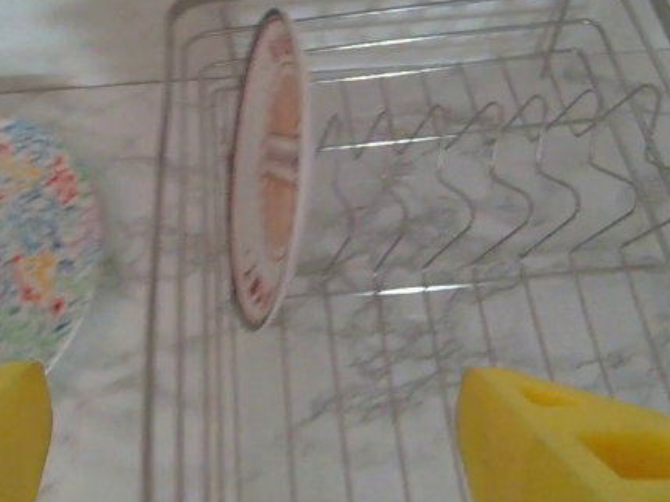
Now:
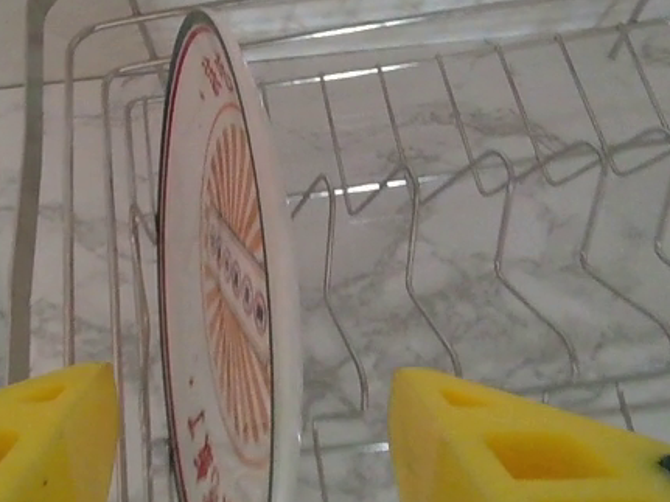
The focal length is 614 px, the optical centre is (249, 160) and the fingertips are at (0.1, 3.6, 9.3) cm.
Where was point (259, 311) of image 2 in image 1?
[294, 160]
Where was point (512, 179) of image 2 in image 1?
[468, 151]
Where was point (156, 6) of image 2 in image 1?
[238, 24]
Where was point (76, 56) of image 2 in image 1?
[189, 52]
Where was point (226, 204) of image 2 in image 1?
[280, 124]
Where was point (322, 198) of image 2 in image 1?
[336, 151]
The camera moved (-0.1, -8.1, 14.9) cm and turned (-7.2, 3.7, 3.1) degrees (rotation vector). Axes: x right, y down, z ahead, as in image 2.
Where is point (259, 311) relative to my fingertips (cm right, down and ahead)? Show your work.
In image 1: (294, 160)
Lens distortion: small
Corrected for the turn = (294, 160) rotated by (7.2, -3.7, -3.1) degrees = (252, 81)
Shift in y = 81 - 311 = -230 px
Pixels from centre = 81 - 160 = -79 px
Depth = (focal length · move down - pixels from centre · move ahead) / shift = (614 · (-8.1) - (-79) · 14.9) / (-230) = (-4973.4 - (-1177.1)) / (-230) = -3796.3 / (-230) = 16.5 cm
Right of the camera = (x - centre x) · depth / focal length = (259 - 249) · 16.5 / 614 = 0.3 cm
Down from the camera = (y - centre y) · depth / focal length = (311 - 160) · 16.5 / 614 = 4.1 cm
Offset = (right, down, depth) - fingertips = (0.3, 4.1, 16.5) - (0.1, 3.6, 9.3) = (0.2, 0.5, 7.2) cm
Between the fingers? no
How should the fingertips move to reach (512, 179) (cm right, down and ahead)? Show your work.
In image 1: (468, 151)
Lens distortion: small
Corrected for the turn = (468, 151) rotated by (7.2, -3.7, -3.1) degrees = (423, 64)
Shift in y = 64 - 179 = -115 px
Pixels from centre = 64 - 160 = -96 px
Depth = (focal length · move down - pixels from centre · move ahead) / shift = (614 · (-8.1) - (-96) · 14.9) / (-115) = (-4973.4 - (-1430.4)) / (-115) = -3543 / (-115) = 30.8 cm
Right of the camera = (x - centre x) · depth / focal length = (512 - 249) · 30.8 / 614 = 13.2 cm
Down from the camera = (y - centre y) · depth / focal length = (179 - 160) · 30.8 / 614 = 1.0 cm
Offset = (right, down, depth) - fingertips = (13.2, 1.0, 30.8) - (0.1, 3.6, 9.3) = (13.1, -2.6, 21.5) cm
Between the fingers? no
